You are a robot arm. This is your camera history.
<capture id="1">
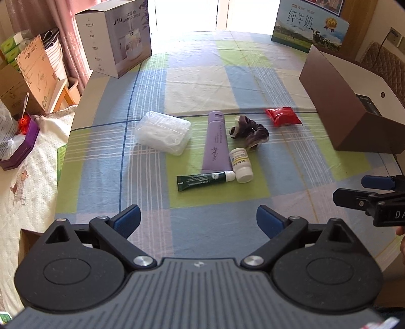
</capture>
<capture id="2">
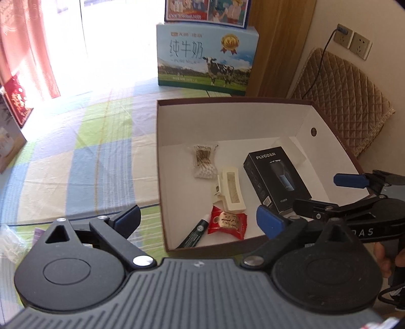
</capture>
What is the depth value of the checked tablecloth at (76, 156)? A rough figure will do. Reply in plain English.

37 cm or so.

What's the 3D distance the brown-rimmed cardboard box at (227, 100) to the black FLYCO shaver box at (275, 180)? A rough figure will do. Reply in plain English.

The distance is about 17 cm.

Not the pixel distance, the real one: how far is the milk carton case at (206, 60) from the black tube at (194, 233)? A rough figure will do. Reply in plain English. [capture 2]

Around 44 cm.

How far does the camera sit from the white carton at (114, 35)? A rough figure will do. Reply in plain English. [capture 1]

It's about 32 cm away.

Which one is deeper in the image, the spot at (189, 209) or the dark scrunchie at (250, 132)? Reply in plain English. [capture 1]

The dark scrunchie at (250, 132) is further away.

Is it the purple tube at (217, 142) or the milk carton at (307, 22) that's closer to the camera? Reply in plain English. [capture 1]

The purple tube is closer to the camera.

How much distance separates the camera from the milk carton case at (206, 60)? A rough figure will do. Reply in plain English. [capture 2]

About 48 cm.

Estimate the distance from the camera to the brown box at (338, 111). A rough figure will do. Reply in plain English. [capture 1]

The brown box at (338, 111) sits about 30 cm away.

